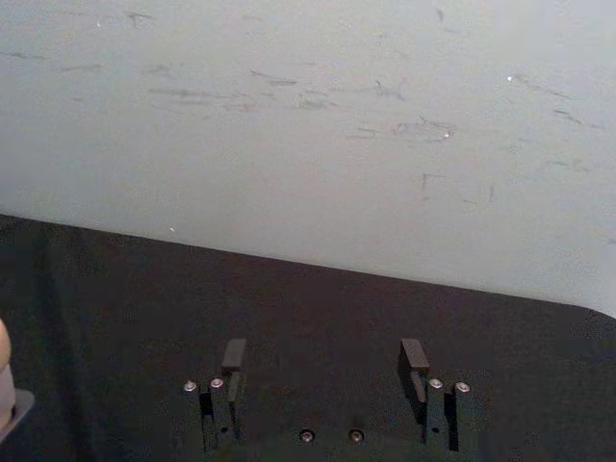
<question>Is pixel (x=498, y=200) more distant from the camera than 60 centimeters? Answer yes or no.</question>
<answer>no</answer>
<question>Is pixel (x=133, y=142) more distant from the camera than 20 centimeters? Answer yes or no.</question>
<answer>yes</answer>
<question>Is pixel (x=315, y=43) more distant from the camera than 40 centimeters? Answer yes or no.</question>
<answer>no</answer>
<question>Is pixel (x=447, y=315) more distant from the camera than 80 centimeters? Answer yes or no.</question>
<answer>no</answer>
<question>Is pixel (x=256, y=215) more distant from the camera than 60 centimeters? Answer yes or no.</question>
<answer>no</answer>
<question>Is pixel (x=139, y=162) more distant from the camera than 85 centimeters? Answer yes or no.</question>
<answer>no</answer>
